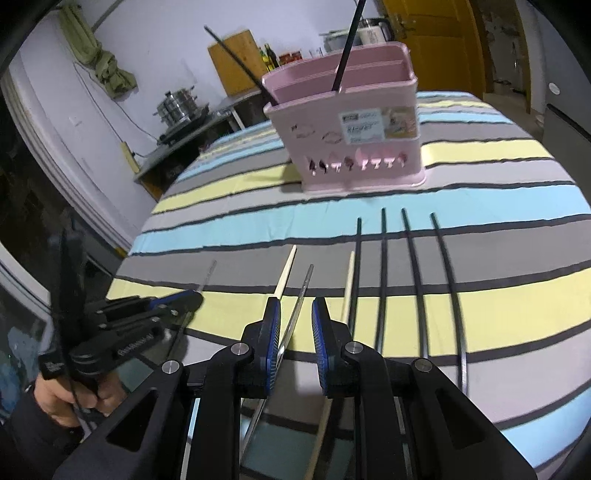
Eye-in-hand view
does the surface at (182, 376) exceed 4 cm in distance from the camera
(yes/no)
Yes.

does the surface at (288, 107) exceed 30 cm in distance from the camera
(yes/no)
No.

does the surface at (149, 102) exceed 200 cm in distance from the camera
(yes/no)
No.

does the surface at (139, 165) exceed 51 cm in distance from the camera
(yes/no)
Yes.

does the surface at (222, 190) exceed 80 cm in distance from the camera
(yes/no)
No.

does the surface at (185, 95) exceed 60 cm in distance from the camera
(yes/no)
Yes.

